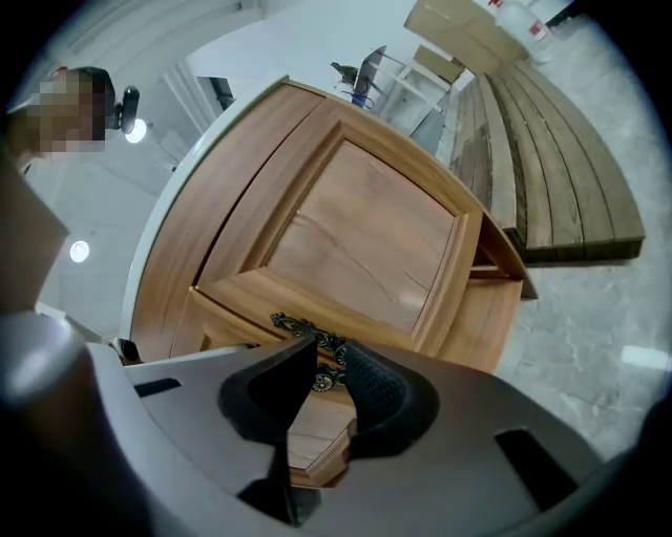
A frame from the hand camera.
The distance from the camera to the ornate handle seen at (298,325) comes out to 5.5in.
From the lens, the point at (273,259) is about 5.8in away.
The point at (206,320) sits 4.9in from the camera.
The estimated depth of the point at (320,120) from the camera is 5.8in.
